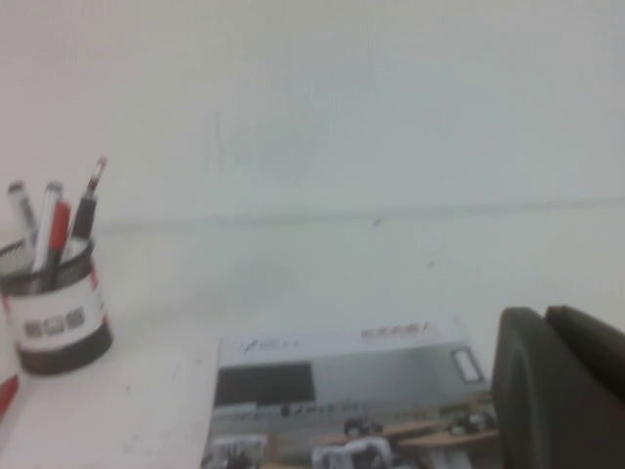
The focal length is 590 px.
(1) Give a pixel on a red pen, and its distance along the optical axis in centimeters.
Solution: 59,228, 54 centimeters
(2) nearer the camera? pixel 459,66 or the holder
Solution: Between pixel 459,66 and the holder, the one that comes first in depth is the holder.
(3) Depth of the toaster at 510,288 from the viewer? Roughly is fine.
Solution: I can't find the toaster in this picture.
(4) Give a pixel on the grey brochure, and its distance along the optical axis in centimeters.
Solution: 342,382, 48 centimeters
